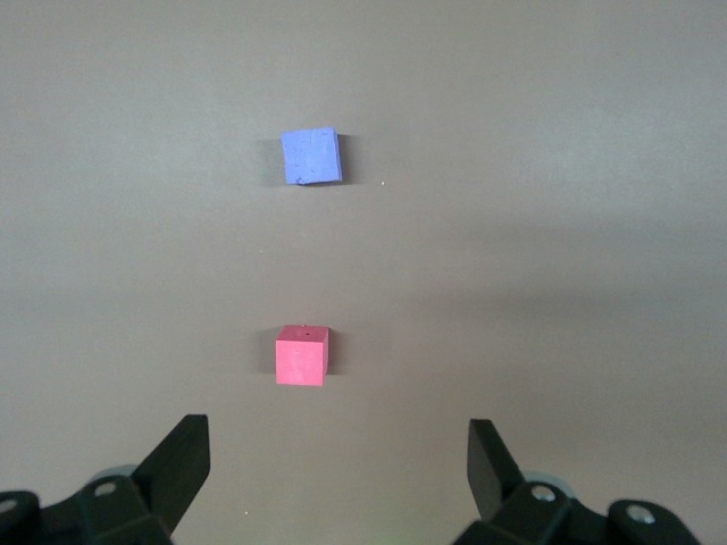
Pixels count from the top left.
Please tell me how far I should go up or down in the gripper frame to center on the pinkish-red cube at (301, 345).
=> Down 6 cm.
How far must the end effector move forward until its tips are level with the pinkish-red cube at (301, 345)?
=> 38 cm.
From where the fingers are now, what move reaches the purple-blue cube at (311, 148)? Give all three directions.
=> Left 5 cm; up 18 cm; forward 36 cm.
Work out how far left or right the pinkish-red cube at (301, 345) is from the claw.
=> Left 7 cm.
